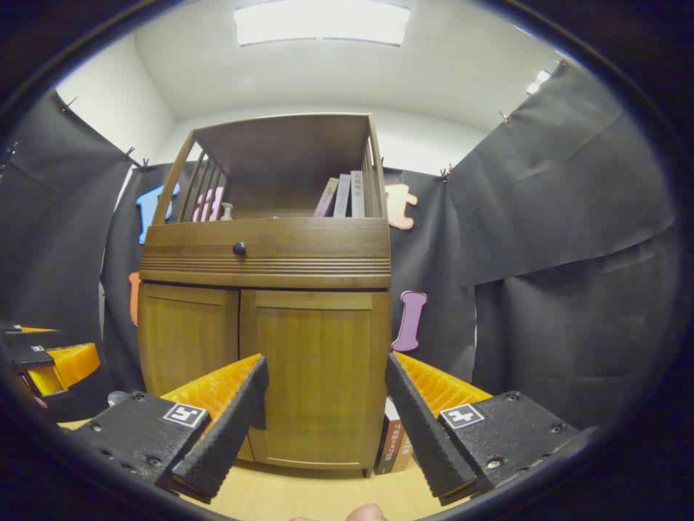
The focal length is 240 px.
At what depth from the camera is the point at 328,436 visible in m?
0.36

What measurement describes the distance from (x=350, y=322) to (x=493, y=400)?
1.235 ft

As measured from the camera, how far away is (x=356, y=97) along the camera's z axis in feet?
6.56

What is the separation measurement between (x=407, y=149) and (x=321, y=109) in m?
1.14

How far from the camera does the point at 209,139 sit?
0.74m

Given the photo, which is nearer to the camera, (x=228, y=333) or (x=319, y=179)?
(x=228, y=333)

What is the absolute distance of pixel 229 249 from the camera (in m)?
0.46

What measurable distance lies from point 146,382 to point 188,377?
0.15m

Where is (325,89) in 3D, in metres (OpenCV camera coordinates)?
(-0.175, -2.084, 1.890)

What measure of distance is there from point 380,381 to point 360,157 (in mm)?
893

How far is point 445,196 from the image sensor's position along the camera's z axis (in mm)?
1172

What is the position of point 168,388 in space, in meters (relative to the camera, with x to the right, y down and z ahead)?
(-0.408, 0.342, 0.353)

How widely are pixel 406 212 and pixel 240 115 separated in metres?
2.37

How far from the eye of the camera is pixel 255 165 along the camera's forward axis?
36.28 inches

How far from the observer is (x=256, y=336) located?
41.7 cm

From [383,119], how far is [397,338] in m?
2.35

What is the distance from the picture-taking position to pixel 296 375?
0.40 m

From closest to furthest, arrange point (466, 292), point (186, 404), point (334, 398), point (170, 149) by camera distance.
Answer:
point (186, 404) → point (334, 398) → point (466, 292) → point (170, 149)

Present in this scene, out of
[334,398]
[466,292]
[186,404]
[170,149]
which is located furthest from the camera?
[170,149]

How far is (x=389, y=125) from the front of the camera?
2002 millimetres

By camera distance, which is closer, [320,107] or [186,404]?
[186,404]

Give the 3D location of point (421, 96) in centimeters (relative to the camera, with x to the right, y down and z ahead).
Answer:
(87.4, -204.9, 191.7)

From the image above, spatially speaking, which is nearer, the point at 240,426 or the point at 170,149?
the point at 240,426
